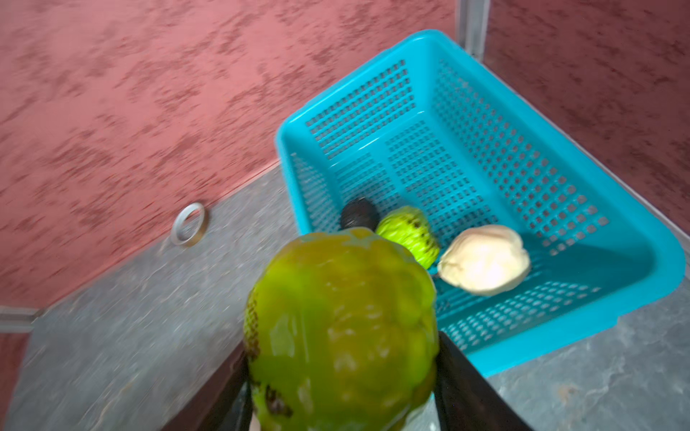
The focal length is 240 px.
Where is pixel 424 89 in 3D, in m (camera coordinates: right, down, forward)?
(0.129, -0.174, 0.376)

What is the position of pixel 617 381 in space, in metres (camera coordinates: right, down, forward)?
(0.252, 0.147, 0.220)

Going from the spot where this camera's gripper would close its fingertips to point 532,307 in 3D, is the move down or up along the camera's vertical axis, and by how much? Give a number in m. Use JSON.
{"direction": "down", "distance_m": 0.030}

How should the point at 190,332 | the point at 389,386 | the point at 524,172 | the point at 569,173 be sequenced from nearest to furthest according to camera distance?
the point at 389,386
the point at 569,173
the point at 524,172
the point at 190,332

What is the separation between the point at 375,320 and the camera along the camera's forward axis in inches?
2.74

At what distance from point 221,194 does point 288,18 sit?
34.5 cm

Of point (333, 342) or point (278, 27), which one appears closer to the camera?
point (333, 342)

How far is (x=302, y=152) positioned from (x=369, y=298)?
0.338 metres

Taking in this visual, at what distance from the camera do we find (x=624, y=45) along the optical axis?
0.247m

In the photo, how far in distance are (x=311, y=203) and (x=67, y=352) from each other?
0.650 metres

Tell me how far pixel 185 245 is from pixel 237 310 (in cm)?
19.7

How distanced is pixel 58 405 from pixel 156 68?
62.5 cm

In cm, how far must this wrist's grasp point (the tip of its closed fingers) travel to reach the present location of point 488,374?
14.8

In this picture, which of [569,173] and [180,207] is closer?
[569,173]

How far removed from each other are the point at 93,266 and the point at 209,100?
0.529 m

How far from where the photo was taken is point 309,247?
84 mm

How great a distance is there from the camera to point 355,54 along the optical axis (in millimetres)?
405

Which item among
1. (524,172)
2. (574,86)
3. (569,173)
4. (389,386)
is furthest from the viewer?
(574,86)

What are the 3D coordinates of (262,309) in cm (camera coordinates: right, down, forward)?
(-2.5, 3.0, 7.7)

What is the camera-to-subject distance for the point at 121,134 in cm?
37.3

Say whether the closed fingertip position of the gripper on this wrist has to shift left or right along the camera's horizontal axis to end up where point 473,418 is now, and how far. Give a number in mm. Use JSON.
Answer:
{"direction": "right", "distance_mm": 35}

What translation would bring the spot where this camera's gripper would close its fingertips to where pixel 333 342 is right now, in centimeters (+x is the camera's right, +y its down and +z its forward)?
(-0.1, -1.6, -2.8)

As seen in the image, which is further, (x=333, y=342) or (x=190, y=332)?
(x=190, y=332)

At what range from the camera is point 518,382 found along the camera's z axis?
0.799 ft

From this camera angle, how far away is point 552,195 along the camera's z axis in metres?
0.232

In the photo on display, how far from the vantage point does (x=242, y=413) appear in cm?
8.1

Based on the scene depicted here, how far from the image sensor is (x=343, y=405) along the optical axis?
0.209 ft
